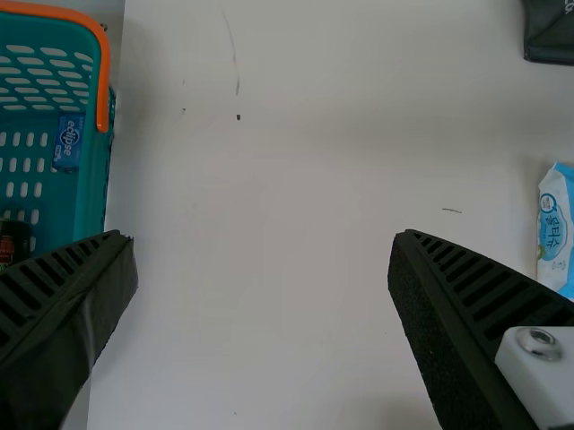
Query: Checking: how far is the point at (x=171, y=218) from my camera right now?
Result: The point at (x=171, y=218) sits about 0.355 m away.
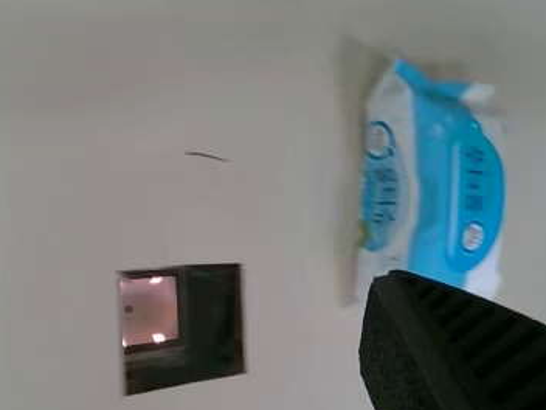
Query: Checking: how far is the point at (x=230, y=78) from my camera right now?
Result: The point at (x=230, y=78) sits about 0.322 m away.
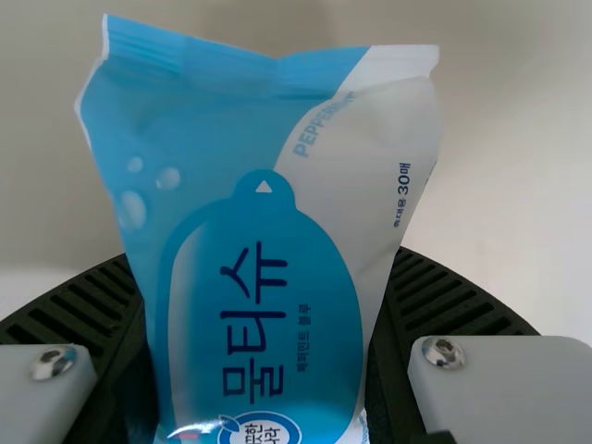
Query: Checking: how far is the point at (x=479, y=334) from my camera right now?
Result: The point at (x=479, y=334) sits about 0.078 m away.
